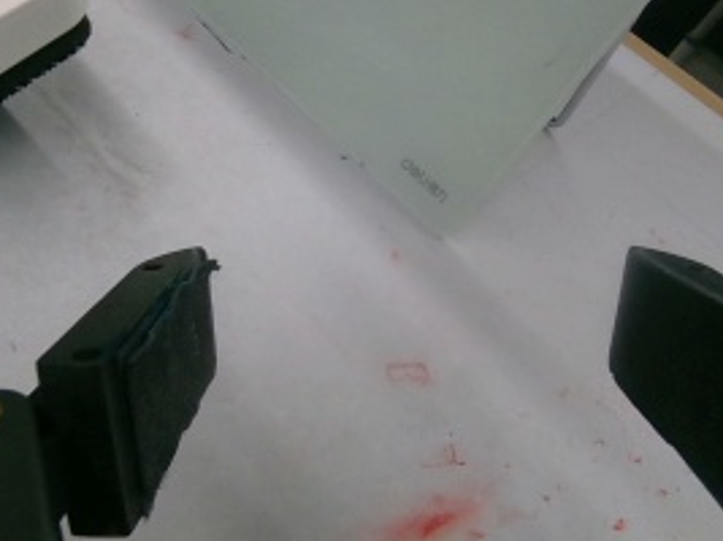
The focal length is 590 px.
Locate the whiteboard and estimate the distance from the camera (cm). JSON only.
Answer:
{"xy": [404, 36], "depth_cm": 20.9}

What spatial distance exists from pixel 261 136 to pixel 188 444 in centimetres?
12.1

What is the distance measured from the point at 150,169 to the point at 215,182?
0.069 feet

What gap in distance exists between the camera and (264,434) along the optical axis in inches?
5.99

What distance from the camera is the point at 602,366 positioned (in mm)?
211

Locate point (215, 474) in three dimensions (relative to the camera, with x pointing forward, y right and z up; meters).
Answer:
(0.142, -0.035, -0.049)

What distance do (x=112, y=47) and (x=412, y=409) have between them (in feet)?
0.57

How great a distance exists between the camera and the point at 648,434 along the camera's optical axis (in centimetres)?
19.9

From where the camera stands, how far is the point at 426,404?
0.17 m

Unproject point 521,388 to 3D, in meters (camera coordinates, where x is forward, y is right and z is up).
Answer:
(0.192, 0.052, -0.038)

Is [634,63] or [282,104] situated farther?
[634,63]

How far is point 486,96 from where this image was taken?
199mm

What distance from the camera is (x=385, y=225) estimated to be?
21.6 cm

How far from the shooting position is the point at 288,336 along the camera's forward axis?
0.566 feet

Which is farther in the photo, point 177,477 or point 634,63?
point 634,63

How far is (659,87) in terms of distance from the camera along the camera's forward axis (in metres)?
0.39

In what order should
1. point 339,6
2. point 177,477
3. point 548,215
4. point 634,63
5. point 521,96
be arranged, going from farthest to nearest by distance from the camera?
1. point 634,63
2. point 548,215
3. point 339,6
4. point 521,96
5. point 177,477

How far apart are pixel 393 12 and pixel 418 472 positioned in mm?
155
